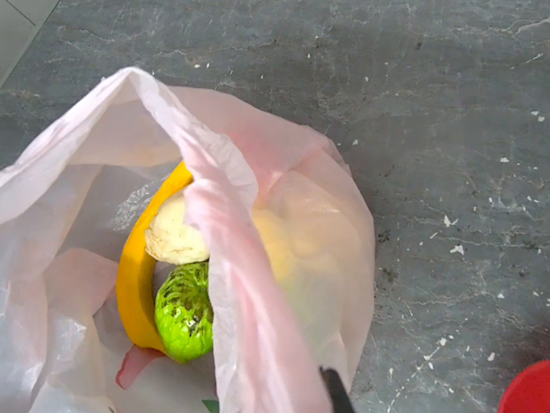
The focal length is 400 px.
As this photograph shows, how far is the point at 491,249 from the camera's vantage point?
0.337 metres

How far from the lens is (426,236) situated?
1.162 ft

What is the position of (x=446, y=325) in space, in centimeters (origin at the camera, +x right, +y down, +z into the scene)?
(14.3, 9.1, 33.4)

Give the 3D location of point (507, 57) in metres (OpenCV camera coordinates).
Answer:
(0.234, -0.141, 0.371)

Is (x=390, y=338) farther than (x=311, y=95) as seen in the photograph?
No

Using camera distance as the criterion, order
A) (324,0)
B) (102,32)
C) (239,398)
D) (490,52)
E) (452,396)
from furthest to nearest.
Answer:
(102,32)
(324,0)
(490,52)
(452,396)
(239,398)

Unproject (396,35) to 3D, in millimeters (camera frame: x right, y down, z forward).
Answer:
(133, -175, 409)

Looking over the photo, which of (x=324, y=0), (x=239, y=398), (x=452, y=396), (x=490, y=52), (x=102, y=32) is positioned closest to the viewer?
(x=239, y=398)

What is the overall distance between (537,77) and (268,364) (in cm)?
40.2

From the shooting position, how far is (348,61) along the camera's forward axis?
418 mm

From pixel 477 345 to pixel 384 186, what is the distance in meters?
0.145

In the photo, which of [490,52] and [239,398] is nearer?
[239,398]

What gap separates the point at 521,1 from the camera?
0.380m

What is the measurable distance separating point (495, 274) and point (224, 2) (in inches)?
16.44

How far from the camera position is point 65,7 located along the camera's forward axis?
1.840ft

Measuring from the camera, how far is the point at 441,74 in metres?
0.386

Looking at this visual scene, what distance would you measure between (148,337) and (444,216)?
0.275 metres

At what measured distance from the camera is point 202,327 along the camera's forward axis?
13.02 inches

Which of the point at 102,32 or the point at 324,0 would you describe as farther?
the point at 102,32

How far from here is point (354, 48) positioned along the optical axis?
1.374ft

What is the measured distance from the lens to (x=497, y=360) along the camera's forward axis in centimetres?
31.9

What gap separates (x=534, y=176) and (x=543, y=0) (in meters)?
0.182

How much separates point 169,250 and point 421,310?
21.7cm
